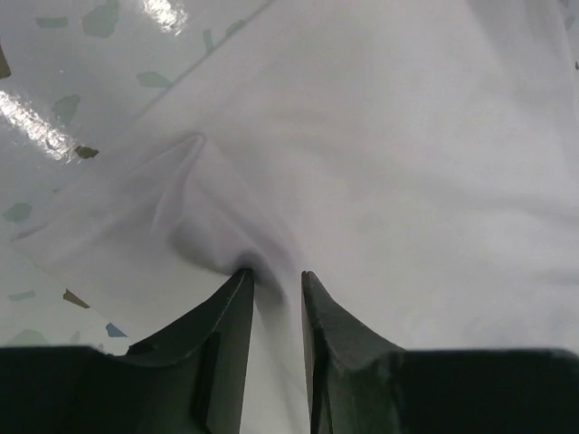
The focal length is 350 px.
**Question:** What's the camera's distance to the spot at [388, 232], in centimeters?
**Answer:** 21.4 cm

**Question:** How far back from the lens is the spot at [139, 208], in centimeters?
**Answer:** 16.4 cm

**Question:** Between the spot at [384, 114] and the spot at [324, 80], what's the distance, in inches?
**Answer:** 1.5 in

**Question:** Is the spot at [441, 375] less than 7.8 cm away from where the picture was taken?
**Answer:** Yes

